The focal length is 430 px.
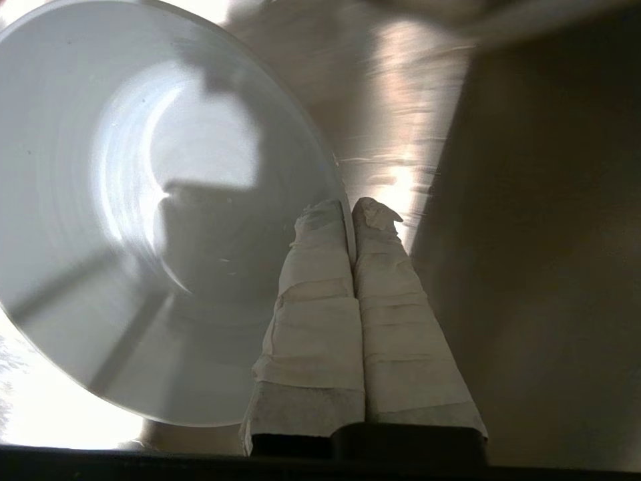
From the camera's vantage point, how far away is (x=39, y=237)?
0.537 feet

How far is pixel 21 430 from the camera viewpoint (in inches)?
11.35

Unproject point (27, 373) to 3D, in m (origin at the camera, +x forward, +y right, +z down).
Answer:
(0.286, -0.203, 0.092)

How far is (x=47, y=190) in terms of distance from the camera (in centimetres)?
16.7

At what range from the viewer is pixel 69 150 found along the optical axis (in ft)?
0.561

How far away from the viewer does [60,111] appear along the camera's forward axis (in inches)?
6.28

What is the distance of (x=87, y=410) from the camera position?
294 mm

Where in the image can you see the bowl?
(128, 201)

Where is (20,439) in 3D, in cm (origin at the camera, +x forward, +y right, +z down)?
(28.7, -20.8, 13.8)

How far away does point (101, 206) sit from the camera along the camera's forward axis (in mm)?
184

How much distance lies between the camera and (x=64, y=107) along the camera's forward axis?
15.9 cm
